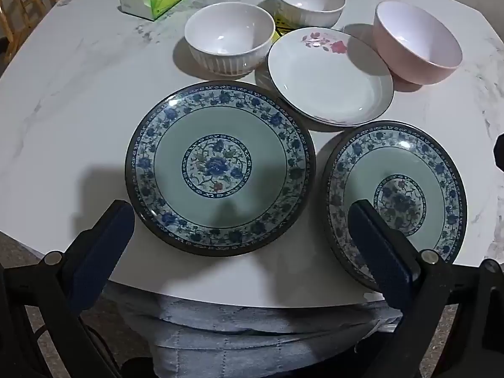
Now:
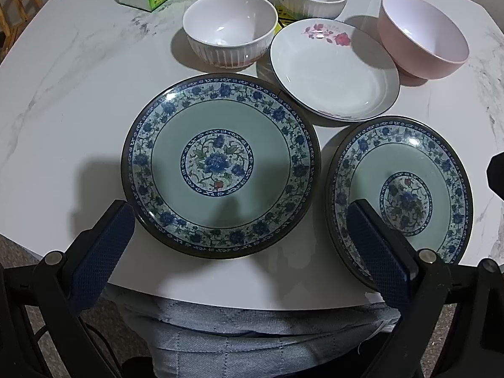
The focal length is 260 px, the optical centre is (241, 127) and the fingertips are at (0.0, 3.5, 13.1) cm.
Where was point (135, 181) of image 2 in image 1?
[139, 183]
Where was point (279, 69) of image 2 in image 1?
[277, 76]
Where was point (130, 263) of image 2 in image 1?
[132, 261]
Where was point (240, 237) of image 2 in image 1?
[239, 236]
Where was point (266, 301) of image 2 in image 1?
[265, 299]
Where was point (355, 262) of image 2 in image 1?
[349, 261]
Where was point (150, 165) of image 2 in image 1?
[153, 168]
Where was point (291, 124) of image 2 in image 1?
[287, 129]
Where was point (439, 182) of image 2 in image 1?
[433, 184]
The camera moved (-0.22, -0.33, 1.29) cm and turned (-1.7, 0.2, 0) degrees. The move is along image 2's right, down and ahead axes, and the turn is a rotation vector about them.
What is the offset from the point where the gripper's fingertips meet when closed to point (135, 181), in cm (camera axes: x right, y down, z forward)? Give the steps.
Match in image 1: (139, 183)
Lens distortion: small
Without the rotation = (139, 183) rotated by (1.7, -0.2, 0) degrees = (139, 175)
Parallax in y = 175 − 181 = -6 px, too small to triangulate
Estimated depth ≈ 23.8 cm
Right of the camera ≈ -10.4 cm
Down from the camera ≈ 5.4 cm
From the fingertips = (right, down, depth) − fingertips = (-10.4, 5.4, 23.8) − (0.0, 3.5, 13.1) = (-10.4, 1.9, 10.7) cm
Between the fingers? no
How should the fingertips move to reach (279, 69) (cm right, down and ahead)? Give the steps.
Match in image 1: (277, 76)
Lens distortion: small
Without the rotation = (277, 76) rotated by (1.7, -0.2, 0) degrees = (276, 68)
Parallax in x = 276 − 279 = -3 px, too small to triangulate
Estimated depth ≈ 30.6 cm
Right of the camera ≈ 4.6 cm
Down from the camera ≈ -7.0 cm
From the fingertips = (right, down, depth) − fingertips = (4.6, -7.0, 30.6) − (0.0, 3.5, 13.1) = (4.6, -10.5, 17.5) cm
Between the fingers? no
